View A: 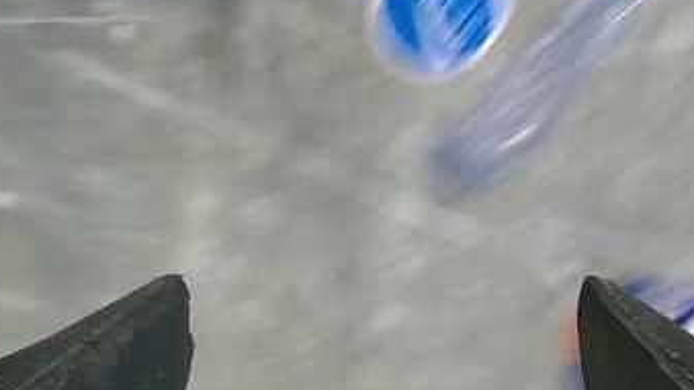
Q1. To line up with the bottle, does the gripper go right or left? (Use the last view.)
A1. right

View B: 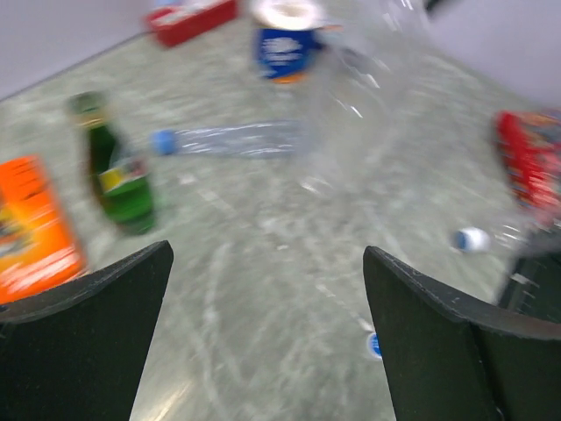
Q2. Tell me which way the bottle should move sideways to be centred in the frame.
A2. right

